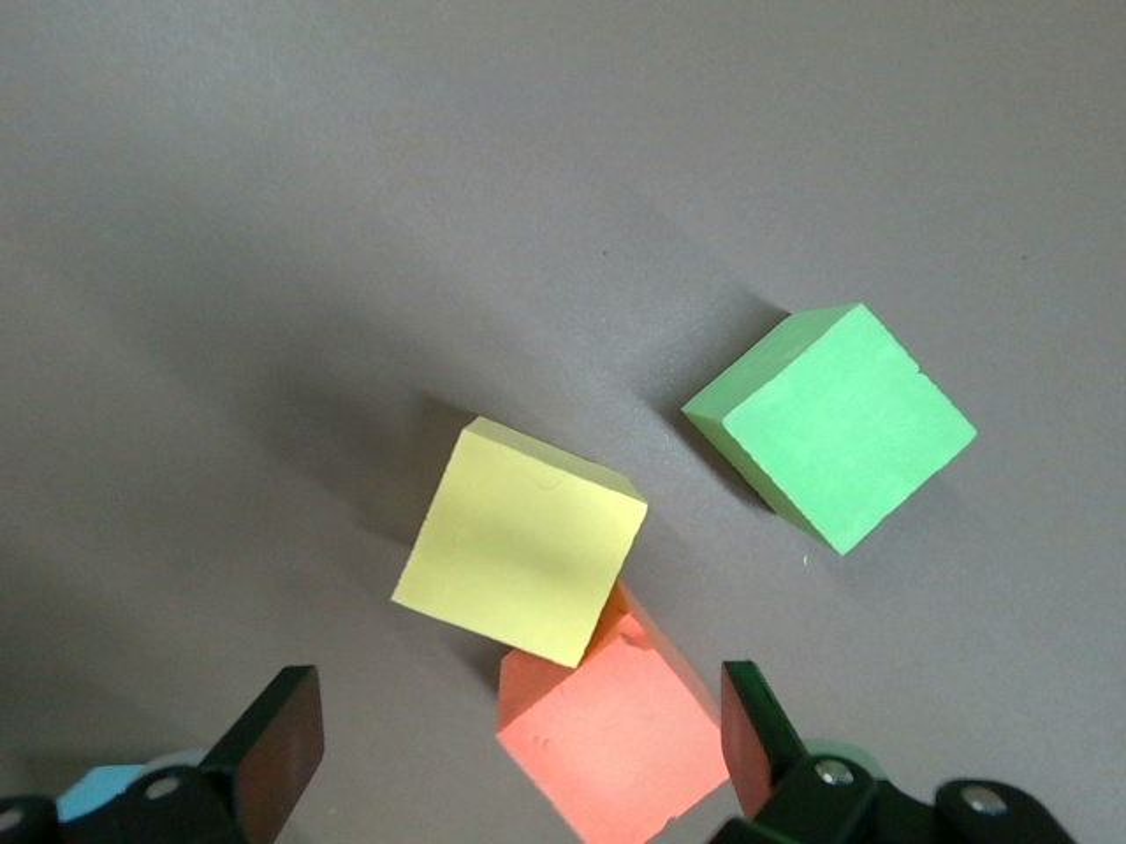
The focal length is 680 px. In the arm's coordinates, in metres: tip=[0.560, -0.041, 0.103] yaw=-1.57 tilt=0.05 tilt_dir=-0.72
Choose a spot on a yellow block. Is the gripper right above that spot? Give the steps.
Yellow block: at (530, 528)
Spot straight below the gripper: (526, 601)
Error right in the image ≈ 0.002 m
Error up in the image ≈ 0.024 m
Image right, in the arm's axes = (cos(yaw), sin(yaw)) = (cos(-1.57), sin(-1.57)) = (0.001, -1.000)
Image up, in the arm's axes = (-sin(yaw), cos(yaw)) = (1.000, 0.001)
Move = error right × image right + error up × image up = 0.002 × (0.001, -1.000) + 0.024 × (1.000, 0.001) = (0.024, -0.002) m
New position = tip + move = (0.560, -0.041) + (0.024, -0.002) = (0.584, -0.043) m
Distance to move = √(0.024² + (-0.002)²) = 0.024 m
Lined up (within 0.02 m)? 0.024 ≥ 0.02, so no
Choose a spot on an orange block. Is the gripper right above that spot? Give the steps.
Orange block: at (616, 734)
Spot straight below the gripper: (526, 601)
Error right in the image ≈ 0.028 m
Error up in the image ≈ -0.042 m
Image right, in the arm's axes = (cos(yaw), sin(yaw)) = (cos(-1.57), sin(-1.57)) = (0.001, -1.000)
Image up, in the arm's axes = (-sin(yaw), cos(yaw)) = (1.000, 0.001)
Move = error right × image right + error up × image up = 0.028 × (0.001, -1.000) + (-0.042) × (1.000, 0.001) = (-0.042, -0.028) m
New position = tip + move = (0.560, -0.041) + (-0.042, -0.028) = (0.518, -0.069) m
Distance to move = √((-0.042)² + (-0.028)²) = 0.050 m
Lined up (within 0.02 m)? 0.050 ≥ 0.02, so no
